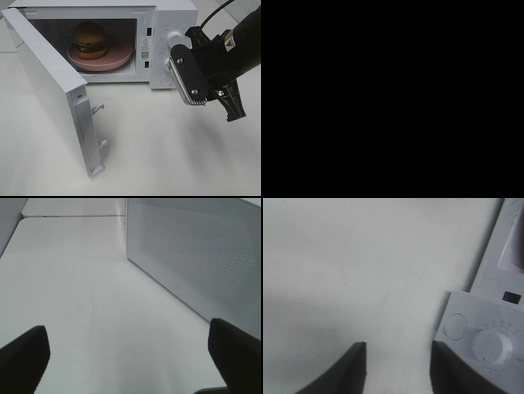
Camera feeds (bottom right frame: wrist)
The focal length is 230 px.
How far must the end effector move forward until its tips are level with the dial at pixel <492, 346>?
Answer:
About 10.5 cm.
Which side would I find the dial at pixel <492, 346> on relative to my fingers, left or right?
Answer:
Right for the dial at pixel <492, 346>.
